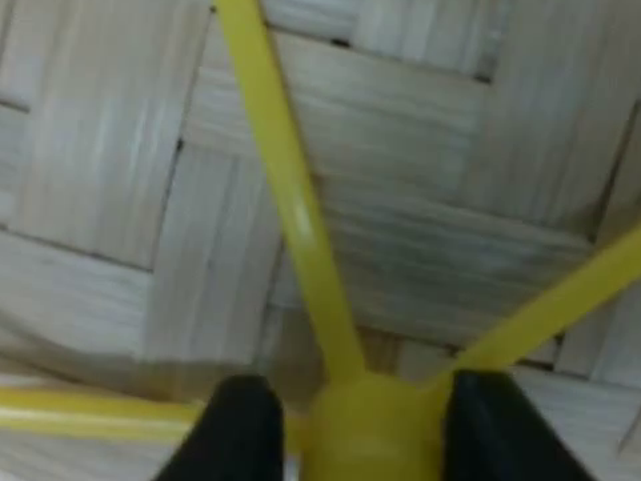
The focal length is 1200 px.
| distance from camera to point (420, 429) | 4 inches. |
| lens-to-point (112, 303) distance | 5 inches. |
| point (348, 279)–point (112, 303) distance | 1 inch. |
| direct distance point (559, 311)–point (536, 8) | 1 inch. |
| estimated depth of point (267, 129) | 5 inches. |
